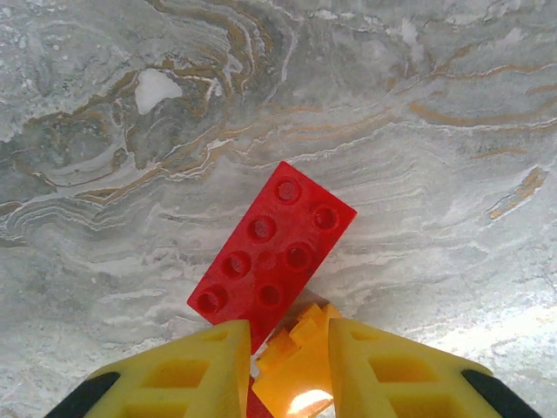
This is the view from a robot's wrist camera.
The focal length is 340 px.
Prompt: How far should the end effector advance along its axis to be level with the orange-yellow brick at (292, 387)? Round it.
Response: 1 centimetre.

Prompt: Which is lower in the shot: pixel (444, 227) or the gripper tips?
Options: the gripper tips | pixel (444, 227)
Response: the gripper tips

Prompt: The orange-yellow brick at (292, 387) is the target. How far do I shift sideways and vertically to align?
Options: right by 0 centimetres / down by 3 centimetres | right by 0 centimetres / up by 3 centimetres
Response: right by 0 centimetres / down by 3 centimetres

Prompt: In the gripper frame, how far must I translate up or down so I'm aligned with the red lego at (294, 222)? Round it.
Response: Up by 2 centimetres.

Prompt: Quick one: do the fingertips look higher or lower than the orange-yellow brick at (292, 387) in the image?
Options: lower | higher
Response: higher

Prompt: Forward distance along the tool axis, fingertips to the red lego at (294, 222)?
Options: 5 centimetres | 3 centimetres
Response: 3 centimetres

